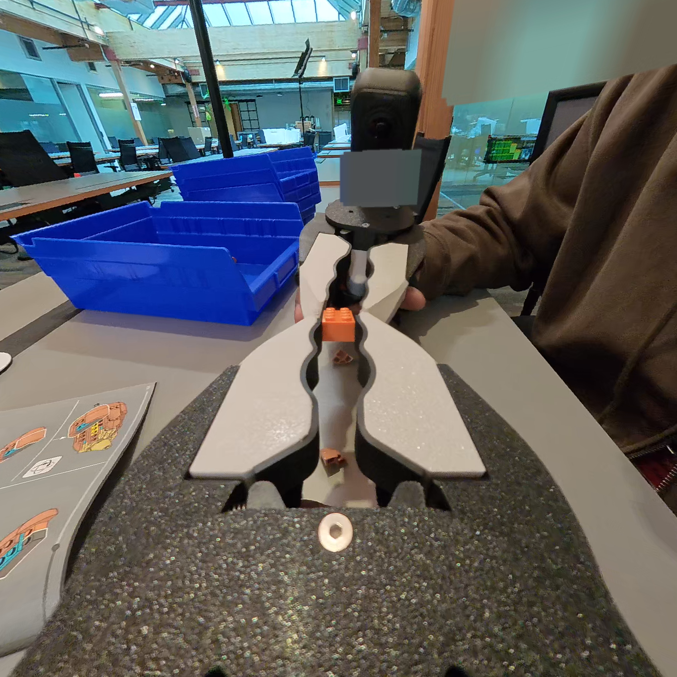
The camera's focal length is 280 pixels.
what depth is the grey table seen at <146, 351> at I'd say 317 millimeters.
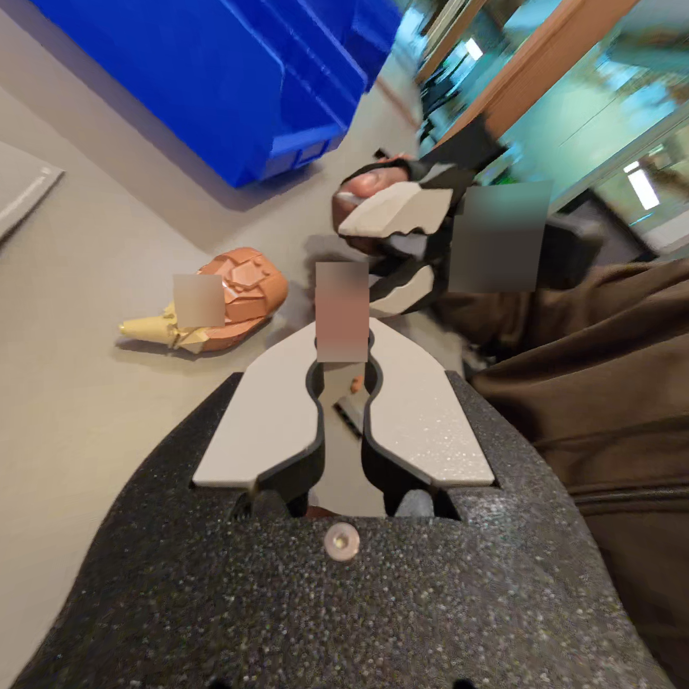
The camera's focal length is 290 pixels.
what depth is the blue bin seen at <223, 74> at I'd say 197 millimeters.
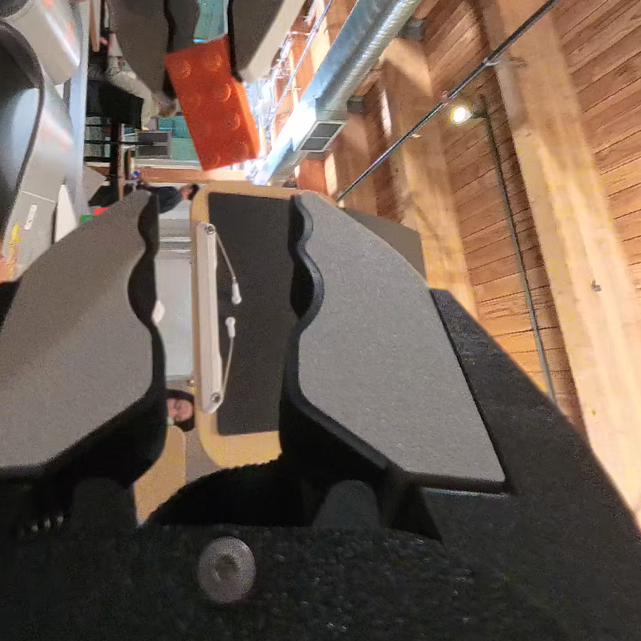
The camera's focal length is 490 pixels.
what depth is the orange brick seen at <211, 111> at I'd say 115 millimeters.
